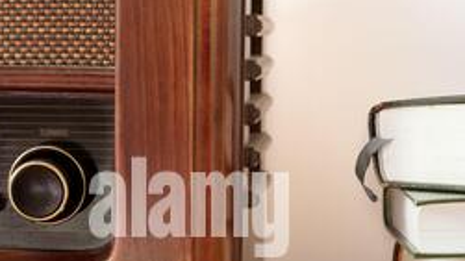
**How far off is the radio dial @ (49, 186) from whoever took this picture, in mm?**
868 mm

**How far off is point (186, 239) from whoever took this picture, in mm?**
836 mm

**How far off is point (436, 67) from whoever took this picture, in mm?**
1063 mm

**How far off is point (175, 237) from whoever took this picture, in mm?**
837 mm

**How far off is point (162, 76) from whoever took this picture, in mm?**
831 mm

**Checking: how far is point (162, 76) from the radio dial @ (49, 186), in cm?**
9.9 cm

